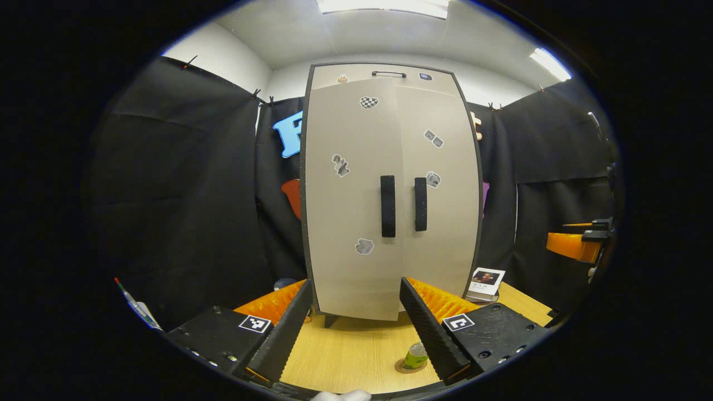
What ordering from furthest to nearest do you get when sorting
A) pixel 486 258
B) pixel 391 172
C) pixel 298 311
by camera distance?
1. pixel 486 258
2. pixel 391 172
3. pixel 298 311

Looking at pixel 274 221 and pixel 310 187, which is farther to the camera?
pixel 274 221

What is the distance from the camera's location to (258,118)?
0.951 m

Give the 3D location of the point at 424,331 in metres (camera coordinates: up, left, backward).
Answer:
(-0.089, -0.039, -0.077)

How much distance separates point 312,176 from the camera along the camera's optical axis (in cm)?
42.6

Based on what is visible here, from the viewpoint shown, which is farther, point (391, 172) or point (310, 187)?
point (310, 187)

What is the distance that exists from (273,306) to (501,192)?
1.278m

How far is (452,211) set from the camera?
1.432 feet

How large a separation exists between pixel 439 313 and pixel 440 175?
41.0 centimetres

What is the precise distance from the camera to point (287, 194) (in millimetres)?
1050

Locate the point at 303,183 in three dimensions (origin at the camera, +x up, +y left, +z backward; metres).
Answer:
(0.058, 0.144, -0.438)

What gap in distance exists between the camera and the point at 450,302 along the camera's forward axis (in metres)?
0.092

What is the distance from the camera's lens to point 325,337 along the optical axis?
453 millimetres

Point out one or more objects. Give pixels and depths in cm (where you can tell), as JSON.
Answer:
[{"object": "cabinet", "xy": [389, 189], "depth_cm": 37.1}, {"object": "round coaster", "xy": [406, 367]}, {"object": "wooden table", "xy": [356, 351]}]

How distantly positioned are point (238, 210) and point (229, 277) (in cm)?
43.1

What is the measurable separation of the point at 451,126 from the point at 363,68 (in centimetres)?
35.5

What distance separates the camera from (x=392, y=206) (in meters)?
0.373

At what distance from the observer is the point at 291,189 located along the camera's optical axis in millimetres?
1039
